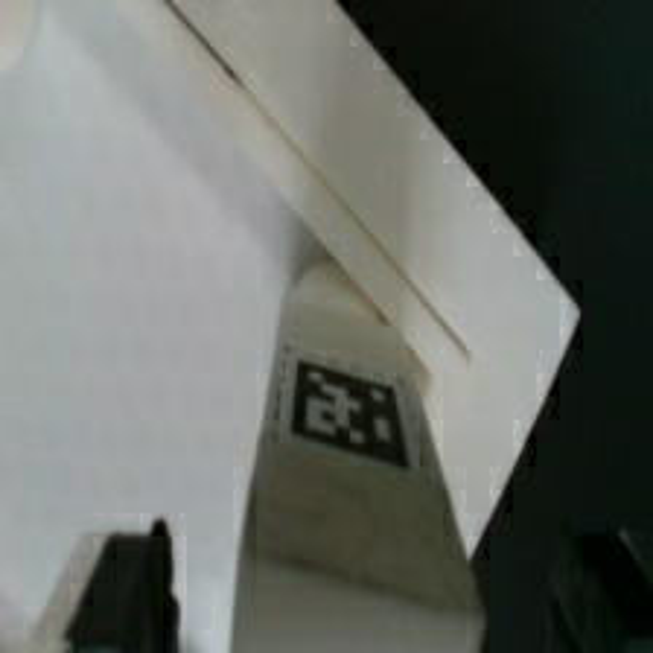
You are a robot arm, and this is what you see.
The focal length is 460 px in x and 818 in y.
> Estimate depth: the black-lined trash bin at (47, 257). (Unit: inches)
not in frame
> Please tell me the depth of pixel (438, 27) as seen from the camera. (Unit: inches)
5.2
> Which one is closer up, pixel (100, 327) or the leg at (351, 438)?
leg at (351, 438)
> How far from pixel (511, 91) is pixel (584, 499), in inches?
3.2
